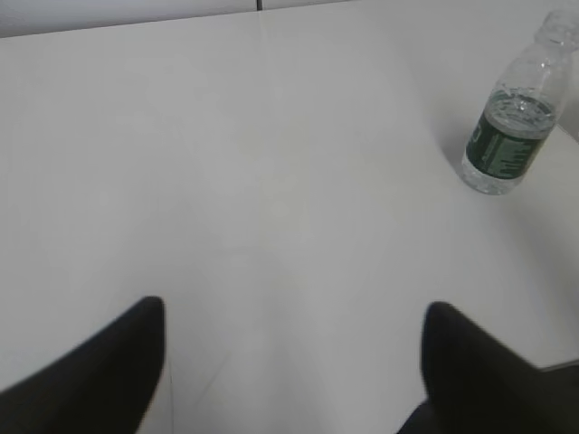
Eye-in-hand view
Which way and how far, horizontally and vertically, to line the fingers up with the bottle (cm)? Just the number. Positive means right and down.

(19.1, -1.5)

From where this photo was taken, how far away is the bottle (cm)? Just the number.

37.1

